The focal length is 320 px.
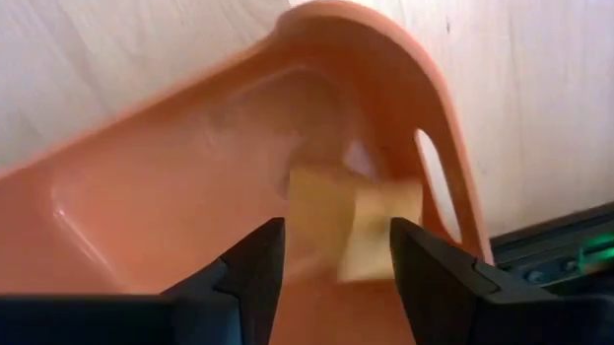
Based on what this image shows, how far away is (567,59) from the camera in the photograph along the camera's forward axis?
156 millimetres

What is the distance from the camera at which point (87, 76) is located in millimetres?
152

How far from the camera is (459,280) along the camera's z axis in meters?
0.064

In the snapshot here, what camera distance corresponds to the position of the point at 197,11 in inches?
5.60

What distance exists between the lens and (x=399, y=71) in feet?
0.311

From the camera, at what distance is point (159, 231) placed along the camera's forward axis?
188 mm

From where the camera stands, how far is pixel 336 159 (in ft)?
0.566

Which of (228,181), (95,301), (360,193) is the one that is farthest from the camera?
(228,181)

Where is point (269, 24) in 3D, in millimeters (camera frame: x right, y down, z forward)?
(-17, -67, 145)

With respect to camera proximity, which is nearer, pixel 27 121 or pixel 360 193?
pixel 360 193

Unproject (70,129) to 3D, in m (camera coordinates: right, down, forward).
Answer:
(-0.121, -0.022, 0.162)

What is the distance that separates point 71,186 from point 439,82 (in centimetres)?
18.9

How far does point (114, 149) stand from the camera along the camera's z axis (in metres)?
0.166

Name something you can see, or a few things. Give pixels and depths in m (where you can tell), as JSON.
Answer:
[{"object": "orange tray", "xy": [168, 192], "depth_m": 0.177}, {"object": "blurred tan block", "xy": [329, 217]}]

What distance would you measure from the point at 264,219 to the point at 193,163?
51 mm

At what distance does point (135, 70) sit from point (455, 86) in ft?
0.513

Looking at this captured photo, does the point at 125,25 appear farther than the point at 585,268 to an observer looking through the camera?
No
